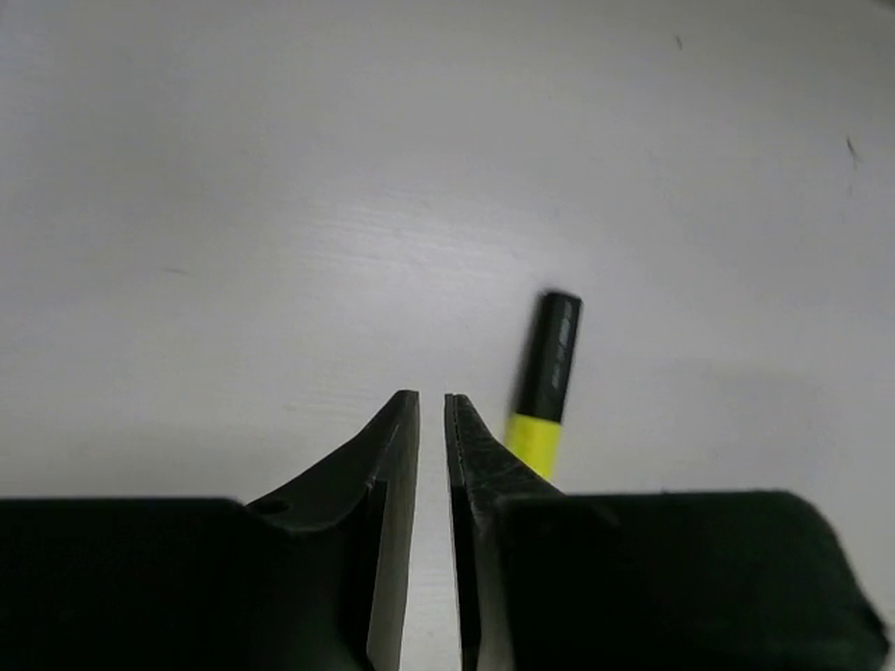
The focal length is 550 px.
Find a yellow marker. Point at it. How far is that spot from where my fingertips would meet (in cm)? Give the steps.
Where the fingertips would meet: at (429, 403), depth ≈ 14.9 cm
Yellow marker: at (536, 429), depth ≈ 30.0 cm
Ahead = object depth − fingertip depth = 30.0 − 14.9 = 15.1 cm
Right of the fingertips ≈ 5.2 cm
Down from the fingertips ≈ 3.1 cm
Total distance = √(ahead² + right² + down²) = √(15.1² + 5.2² + 3.1²) = 16.3 cm
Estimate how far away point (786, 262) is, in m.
0.38
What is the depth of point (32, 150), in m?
0.24
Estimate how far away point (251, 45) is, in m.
0.27
